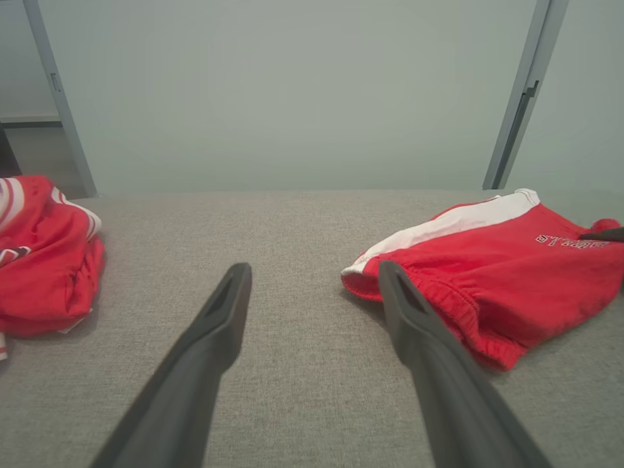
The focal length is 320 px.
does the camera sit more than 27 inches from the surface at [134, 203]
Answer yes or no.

no

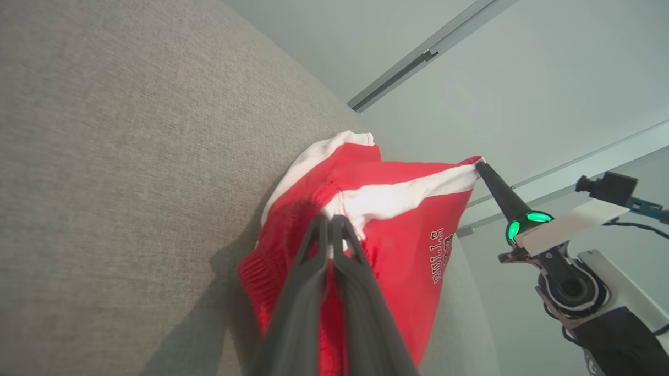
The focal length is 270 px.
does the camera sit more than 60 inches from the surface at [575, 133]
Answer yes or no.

no

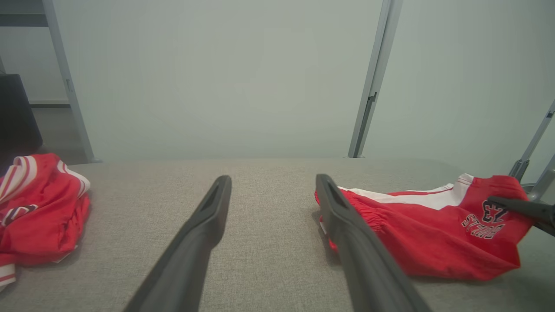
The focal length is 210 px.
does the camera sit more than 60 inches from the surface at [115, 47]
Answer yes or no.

no

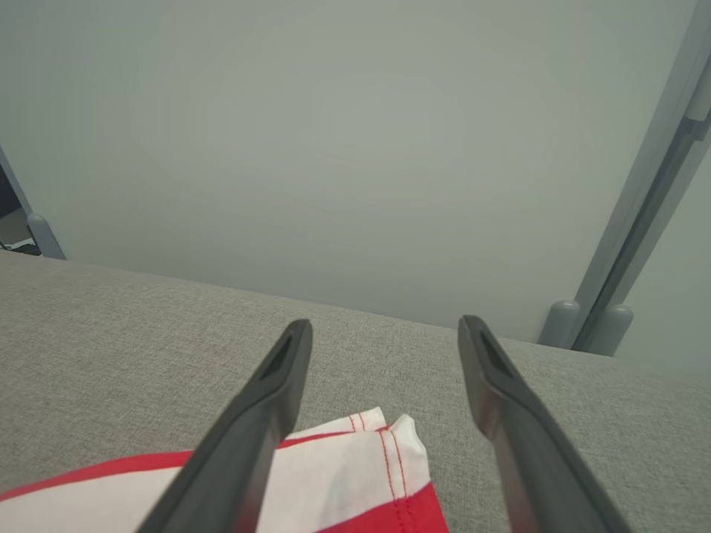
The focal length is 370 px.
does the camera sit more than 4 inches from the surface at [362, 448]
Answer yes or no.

yes

